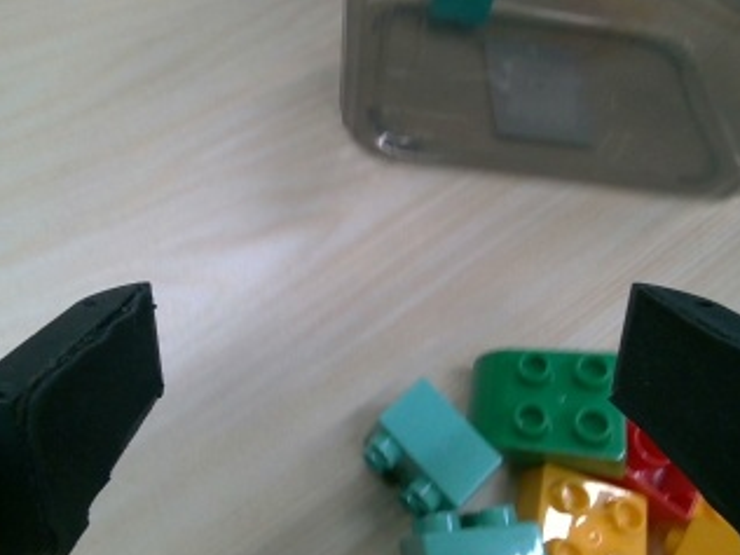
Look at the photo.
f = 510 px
| camera range to the spot at column 511, row 55 | 275 millimeters |
| the spot at column 551, row 106 depth | 258 millimeters |
| distance from camera to the studded plastic bricks at column 549, row 403 | 151 millimeters |
| d(the spot at column 535, row 64, the studded plastic bricks at column 549, row 403) | 197 millimeters |
| the spot at column 399, row 118 camera distance | 240 millimeters |
| the spot at column 579, row 399 z-depth | 149 millimeters |
